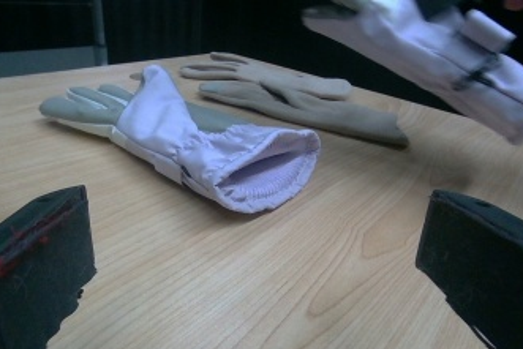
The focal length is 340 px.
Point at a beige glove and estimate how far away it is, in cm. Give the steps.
Pixel: (231, 67)
Endpoints: (191, 63), (352, 87)
Span in the image = sqrt((352 - 191)^2 + (87 - 63)^2) = 163 px
Real span: about 24.0 cm
Distance from the camera = focal length * real span / span in the image = 340 * 24.0 / 163 = 50.1 cm
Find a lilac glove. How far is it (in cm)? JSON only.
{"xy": [443, 51], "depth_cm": 23.4}
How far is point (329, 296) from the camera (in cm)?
17.0
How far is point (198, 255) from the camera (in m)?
0.188
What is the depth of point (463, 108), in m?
0.255
